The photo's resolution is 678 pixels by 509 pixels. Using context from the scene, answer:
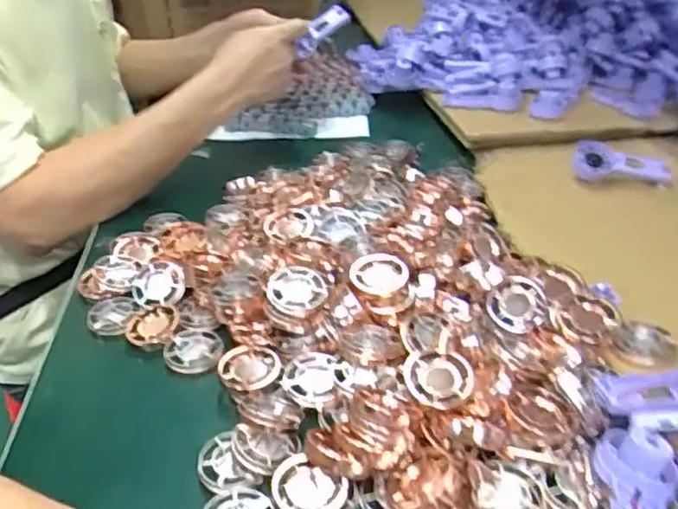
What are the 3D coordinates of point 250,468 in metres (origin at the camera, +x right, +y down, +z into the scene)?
(-0.048, 0.116, 0.345)

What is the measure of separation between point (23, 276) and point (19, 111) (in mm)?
214

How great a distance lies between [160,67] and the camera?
0.925 m

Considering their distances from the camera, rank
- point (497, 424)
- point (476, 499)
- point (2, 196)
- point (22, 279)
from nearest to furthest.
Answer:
1. point (476, 499)
2. point (497, 424)
3. point (2, 196)
4. point (22, 279)

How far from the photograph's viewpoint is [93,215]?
23.76 inches

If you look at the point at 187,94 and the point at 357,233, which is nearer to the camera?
the point at 357,233

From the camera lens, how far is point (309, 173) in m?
0.643

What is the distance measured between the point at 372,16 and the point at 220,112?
2.630 feet

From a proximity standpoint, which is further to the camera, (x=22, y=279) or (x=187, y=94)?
(x=22, y=279)

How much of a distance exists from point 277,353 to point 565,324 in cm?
19.1

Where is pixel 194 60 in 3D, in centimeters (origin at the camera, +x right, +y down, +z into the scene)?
(-20.4, -27.3, 89.2)

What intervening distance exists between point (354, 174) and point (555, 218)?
0.194m

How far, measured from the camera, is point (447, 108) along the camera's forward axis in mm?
772

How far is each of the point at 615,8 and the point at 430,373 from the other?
690 millimetres

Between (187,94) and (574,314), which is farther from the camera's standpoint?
(187,94)

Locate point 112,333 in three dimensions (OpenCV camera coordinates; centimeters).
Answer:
(-16.6, 5.8, 46.5)

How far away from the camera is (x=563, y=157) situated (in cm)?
68.9

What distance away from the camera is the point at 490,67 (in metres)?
0.786

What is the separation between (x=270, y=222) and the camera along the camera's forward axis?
0.530 meters

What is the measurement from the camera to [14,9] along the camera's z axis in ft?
2.083

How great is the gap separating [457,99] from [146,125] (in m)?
0.382

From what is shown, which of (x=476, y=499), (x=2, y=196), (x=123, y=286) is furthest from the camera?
(x=2, y=196)

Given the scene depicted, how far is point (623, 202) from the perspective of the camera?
1.993 ft
